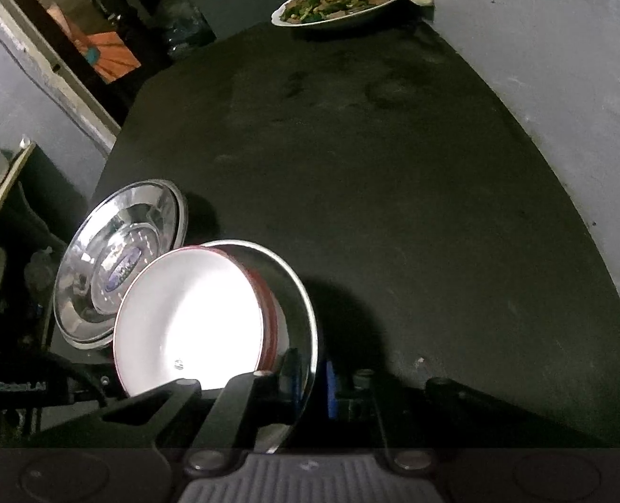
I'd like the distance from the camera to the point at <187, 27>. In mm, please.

1442

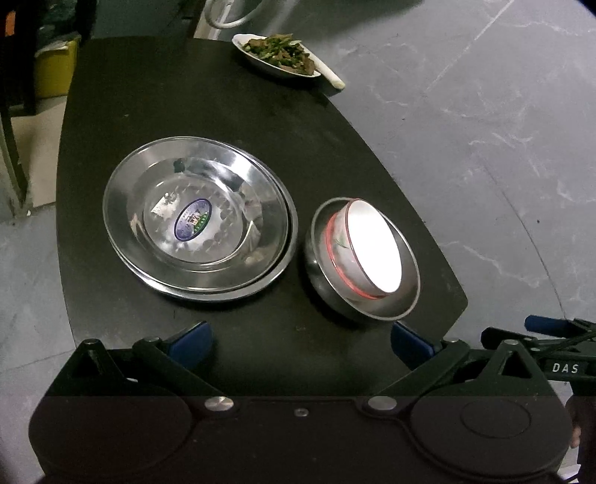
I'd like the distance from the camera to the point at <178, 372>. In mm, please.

75

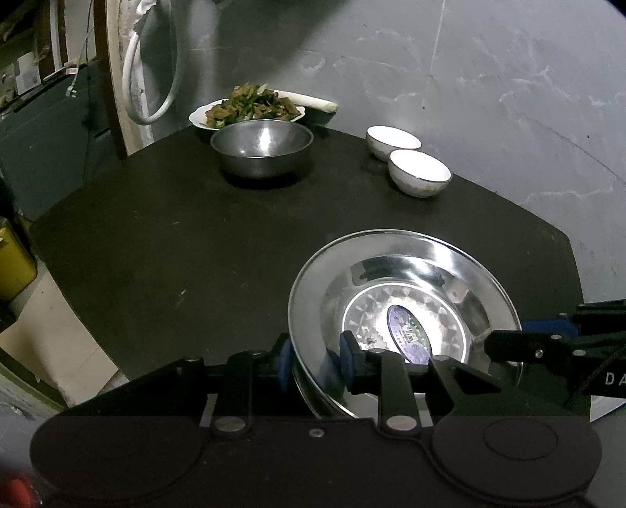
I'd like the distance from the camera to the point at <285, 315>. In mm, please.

227

